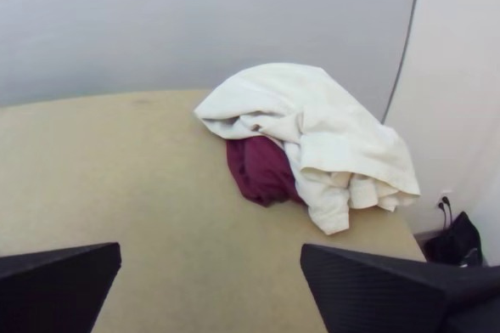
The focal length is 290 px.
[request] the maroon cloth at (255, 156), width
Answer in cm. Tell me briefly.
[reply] The width of the maroon cloth at (255, 156) is 6 centimetres.
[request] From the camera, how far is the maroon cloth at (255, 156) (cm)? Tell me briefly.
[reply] In this image, the depth of the maroon cloth at (255, 156) is roughly 31 centimetres.
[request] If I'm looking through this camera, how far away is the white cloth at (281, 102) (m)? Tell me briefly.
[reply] Along the camera's viewing axis, the white cloth at (281, 102) is 0.32 metres out.
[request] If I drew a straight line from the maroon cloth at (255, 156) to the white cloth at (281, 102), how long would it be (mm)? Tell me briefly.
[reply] Between the maroon cloth at (255, 156) and the white cloth at (281, 102), the distance is 71 millimetres.
